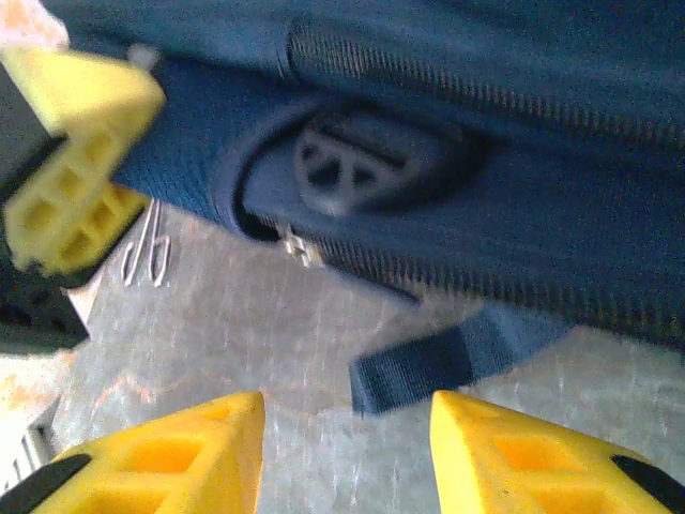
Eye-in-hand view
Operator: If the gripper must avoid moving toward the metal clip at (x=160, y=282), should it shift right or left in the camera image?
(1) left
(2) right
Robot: 2
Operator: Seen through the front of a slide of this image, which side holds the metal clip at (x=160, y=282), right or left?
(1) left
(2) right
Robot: 1
